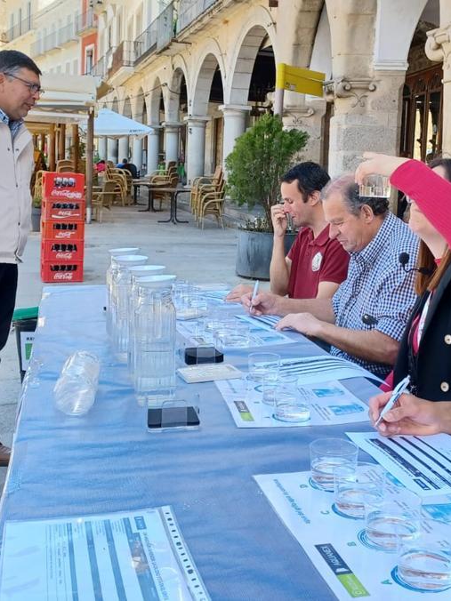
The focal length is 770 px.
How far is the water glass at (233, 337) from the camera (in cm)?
277.1
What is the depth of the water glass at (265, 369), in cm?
224.8
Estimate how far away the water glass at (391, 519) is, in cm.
122.9
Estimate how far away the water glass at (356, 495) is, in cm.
133.2
